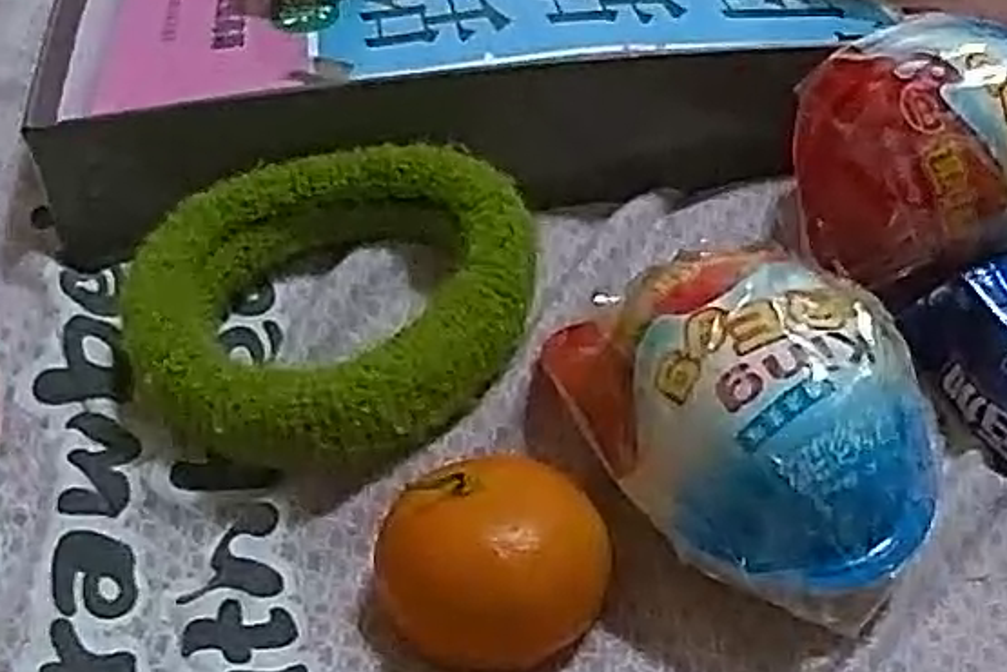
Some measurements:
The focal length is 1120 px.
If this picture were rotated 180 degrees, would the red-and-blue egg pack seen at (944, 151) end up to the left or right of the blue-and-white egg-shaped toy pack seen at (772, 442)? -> Left.
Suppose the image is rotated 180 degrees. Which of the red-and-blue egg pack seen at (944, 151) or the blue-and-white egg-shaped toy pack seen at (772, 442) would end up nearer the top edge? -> The blue-and-white egg-shaped toy pack.
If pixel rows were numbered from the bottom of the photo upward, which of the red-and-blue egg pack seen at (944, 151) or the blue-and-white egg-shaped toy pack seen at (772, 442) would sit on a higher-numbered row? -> The red-and-blue egg pack.
